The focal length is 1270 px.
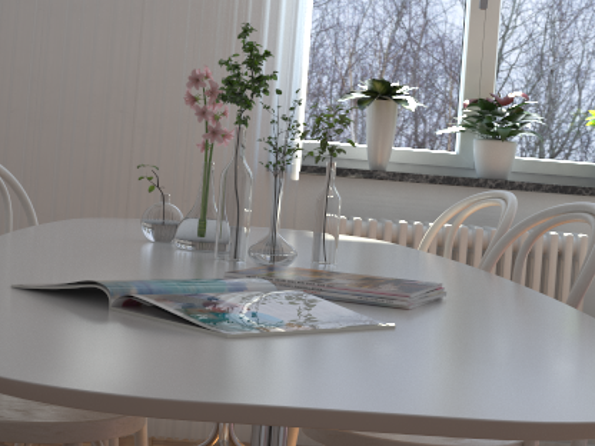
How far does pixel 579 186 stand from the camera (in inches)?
170

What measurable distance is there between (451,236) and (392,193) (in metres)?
1.24

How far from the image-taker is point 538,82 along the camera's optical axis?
4.57 m

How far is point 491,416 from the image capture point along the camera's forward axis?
101 centimetres

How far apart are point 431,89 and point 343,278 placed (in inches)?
110

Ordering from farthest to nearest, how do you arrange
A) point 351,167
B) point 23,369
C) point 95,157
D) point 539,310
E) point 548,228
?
point 351,167 > point 95,157 > point 548,228 > point 539,310 > point 23,369

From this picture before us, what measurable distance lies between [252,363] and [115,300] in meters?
0.32

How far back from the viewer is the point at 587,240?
413 centimetres

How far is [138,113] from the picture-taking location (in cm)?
414

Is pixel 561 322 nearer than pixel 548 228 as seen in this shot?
Yes

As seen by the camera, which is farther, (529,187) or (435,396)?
(529,187)

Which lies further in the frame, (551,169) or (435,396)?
(551,169)

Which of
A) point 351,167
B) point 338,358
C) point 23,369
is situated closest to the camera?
point 23,369

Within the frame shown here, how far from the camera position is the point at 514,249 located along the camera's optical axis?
4.16 meters

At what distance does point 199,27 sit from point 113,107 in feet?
1.27

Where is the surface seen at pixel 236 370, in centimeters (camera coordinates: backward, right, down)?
(-112, -5, 13)

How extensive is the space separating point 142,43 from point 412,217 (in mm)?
1079

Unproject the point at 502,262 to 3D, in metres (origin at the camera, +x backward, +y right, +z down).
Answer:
(-4.15, 0.67, 0.13)

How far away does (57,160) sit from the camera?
4.11 m

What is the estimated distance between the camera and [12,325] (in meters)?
1.28

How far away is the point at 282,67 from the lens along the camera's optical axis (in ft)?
13.6

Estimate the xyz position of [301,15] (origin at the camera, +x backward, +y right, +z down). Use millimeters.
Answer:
(-4158, 12, -688)

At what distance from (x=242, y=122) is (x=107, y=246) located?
349 millimetres
